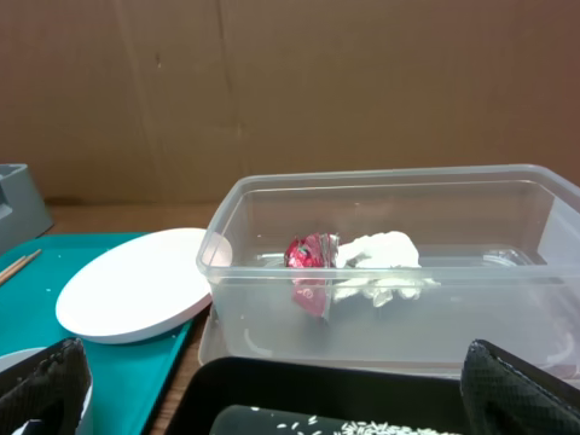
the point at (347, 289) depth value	10.8 inches
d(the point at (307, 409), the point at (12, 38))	25.9 inches
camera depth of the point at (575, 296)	10.2 inches
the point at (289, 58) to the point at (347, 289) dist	15.0 inches
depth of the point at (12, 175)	21.5 inches
